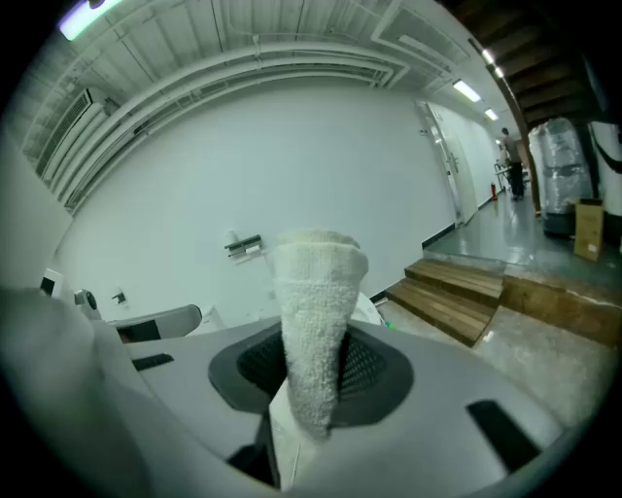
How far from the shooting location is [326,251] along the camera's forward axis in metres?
0.077

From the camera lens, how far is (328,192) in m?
1.265

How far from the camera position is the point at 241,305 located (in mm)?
1195

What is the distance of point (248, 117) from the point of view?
3.470 ft

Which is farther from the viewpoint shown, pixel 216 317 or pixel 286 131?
pixel 286 131

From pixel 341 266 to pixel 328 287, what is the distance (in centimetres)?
1.3

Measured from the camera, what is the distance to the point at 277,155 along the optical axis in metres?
1.151

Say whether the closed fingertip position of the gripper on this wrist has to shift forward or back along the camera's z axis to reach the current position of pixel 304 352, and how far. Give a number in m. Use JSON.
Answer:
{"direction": "back", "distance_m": 0.032}

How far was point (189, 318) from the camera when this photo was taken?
0.128 meters

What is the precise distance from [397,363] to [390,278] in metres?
1.656

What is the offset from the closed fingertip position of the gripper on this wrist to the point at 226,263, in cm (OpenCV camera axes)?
(-71.7, 7.9, 103.8)

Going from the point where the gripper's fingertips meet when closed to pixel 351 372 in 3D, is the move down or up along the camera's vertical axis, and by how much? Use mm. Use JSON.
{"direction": "down", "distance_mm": 22}

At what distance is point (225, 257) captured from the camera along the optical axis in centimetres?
113.9

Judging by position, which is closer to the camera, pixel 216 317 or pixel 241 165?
pixel 216 317

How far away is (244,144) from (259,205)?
59.6 cm

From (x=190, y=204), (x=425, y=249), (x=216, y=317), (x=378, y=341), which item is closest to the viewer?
(x=378, y=341)

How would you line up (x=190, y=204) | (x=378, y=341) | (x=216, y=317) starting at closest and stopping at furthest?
(x=378, y=341), (x=216, y=317), (x=190, y=204)

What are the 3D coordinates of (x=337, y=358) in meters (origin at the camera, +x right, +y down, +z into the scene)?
(0.016, 0.068, 0.077)

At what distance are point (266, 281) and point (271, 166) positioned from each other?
0.978 m

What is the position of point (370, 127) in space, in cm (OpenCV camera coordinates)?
(64.7, -132.3, 129.6)

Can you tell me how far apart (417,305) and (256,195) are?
1669mm

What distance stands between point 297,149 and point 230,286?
1357mm

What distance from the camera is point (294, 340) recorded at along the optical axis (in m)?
0.076

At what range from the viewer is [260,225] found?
1179 millimetres

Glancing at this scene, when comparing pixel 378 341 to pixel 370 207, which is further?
pixel 370 207

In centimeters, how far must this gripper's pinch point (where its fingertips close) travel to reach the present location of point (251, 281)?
123.0

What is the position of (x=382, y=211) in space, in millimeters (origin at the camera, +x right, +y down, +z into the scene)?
(711, -365, 1383)
